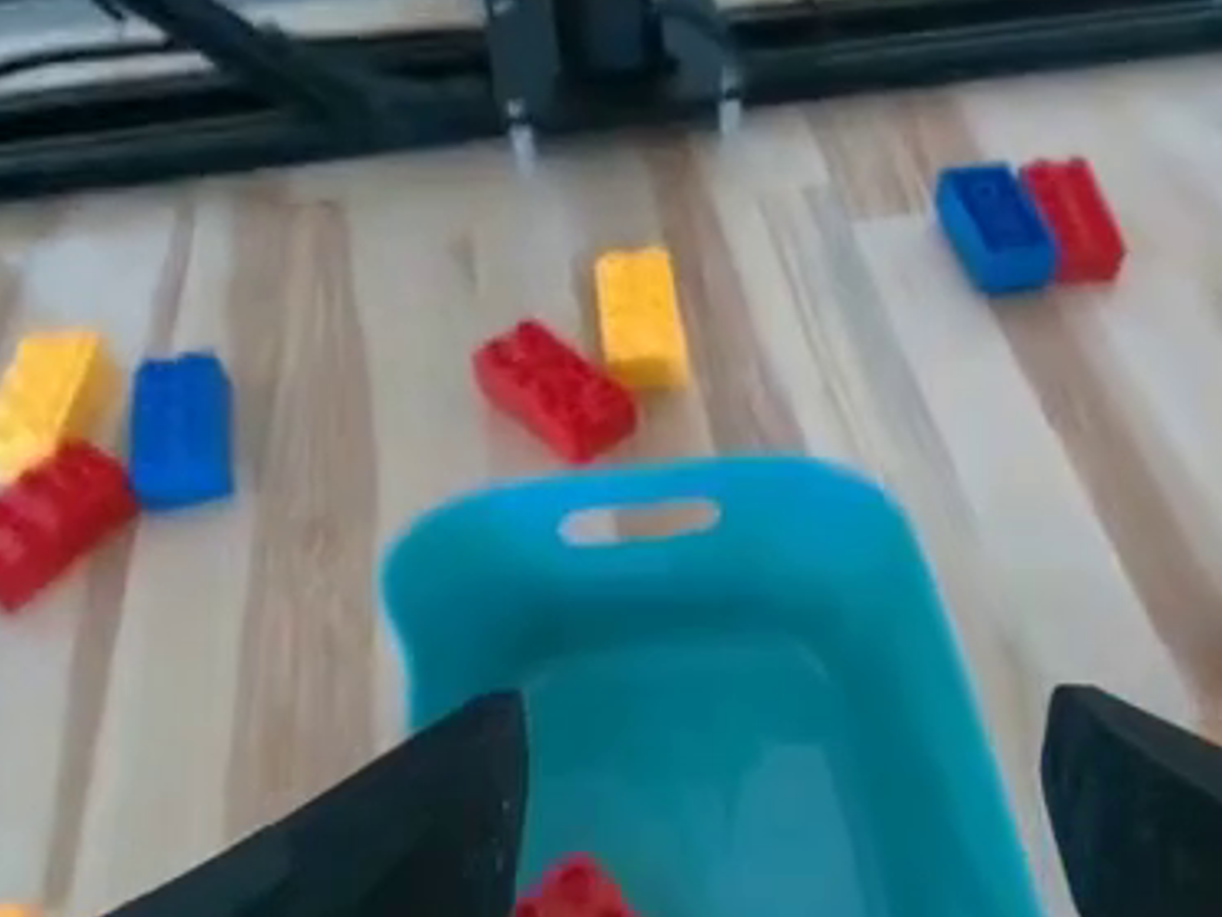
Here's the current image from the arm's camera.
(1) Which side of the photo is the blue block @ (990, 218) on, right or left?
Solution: Right.
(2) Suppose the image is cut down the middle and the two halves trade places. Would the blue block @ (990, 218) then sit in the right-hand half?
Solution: No.
